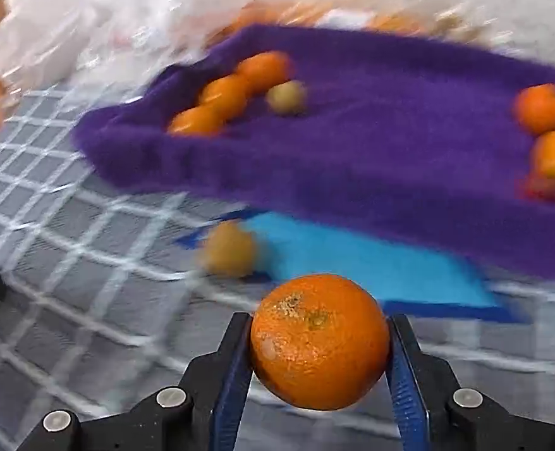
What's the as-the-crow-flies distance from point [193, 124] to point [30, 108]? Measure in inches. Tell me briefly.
Point [193, 124] and point [30, 108] are 10.4 in apart.
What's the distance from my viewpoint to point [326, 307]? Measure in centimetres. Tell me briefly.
Seen from the camera, point [326, 307] lies at a depth of 10.2 cm.
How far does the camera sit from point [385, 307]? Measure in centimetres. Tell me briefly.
Point [385, 307] sits 16.4 cm from the camera.
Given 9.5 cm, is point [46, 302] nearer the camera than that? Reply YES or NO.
NO
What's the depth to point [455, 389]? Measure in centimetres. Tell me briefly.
The distance between the lens and point [455, 389] is 7.7 cm.
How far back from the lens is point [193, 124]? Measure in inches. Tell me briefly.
Seen from the camera, point [193, 124] lies at a depth of 9.2 in.
